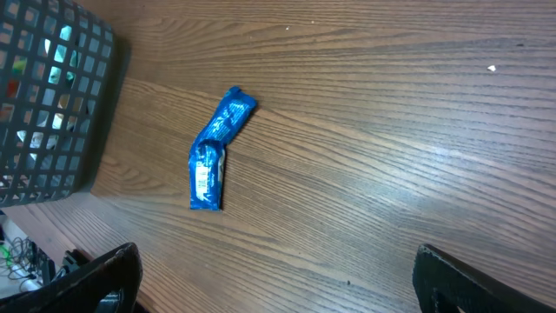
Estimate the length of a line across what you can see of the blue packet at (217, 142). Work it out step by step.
Physical span: about 19.3 cm
Edge pixels: (195, 209), (236, 86)
Span in pixels = sqrt((236 - 195)^2 + (209 - 86)^2) = 130 px
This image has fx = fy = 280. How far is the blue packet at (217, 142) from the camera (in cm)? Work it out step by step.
Depth = focal length * physical span / span in pixels = 280 * 19.3 / 130 = 41.6 cm
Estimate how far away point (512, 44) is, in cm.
27.3
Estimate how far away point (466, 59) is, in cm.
29.0
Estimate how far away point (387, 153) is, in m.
0.316
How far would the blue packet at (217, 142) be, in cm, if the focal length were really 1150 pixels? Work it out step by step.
Depth = focal length * physical span / span in pixels = 1150 * 19.3 / 130 = 170.7 cm
